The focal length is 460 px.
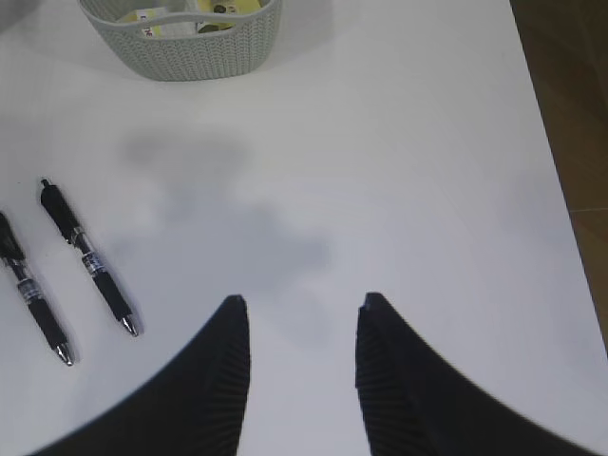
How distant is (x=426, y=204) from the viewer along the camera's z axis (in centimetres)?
39.0

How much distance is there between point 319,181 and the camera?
0.393 m

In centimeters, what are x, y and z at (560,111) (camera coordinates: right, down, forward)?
(66.9, -25.9, 123.7)

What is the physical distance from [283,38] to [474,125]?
19.1 cm

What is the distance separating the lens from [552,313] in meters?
0.369

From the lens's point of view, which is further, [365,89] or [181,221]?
[365,89]

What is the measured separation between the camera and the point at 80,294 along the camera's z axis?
356 millimetres

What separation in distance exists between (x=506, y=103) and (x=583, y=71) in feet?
3.495

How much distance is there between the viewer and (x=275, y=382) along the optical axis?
0.344 m

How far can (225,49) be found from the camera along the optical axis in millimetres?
363

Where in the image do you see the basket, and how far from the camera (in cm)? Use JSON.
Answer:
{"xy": [180, 48], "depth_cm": 35.2}

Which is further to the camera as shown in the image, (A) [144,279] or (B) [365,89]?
(B) [365,89]

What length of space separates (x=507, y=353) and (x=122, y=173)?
1.106 ft

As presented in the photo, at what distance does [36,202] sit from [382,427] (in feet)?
1.207

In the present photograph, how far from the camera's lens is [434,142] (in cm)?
40.8

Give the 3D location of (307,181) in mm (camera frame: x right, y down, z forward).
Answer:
(1, -24, 392)

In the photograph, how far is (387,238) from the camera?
1.247ft

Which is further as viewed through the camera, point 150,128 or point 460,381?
point 150,128
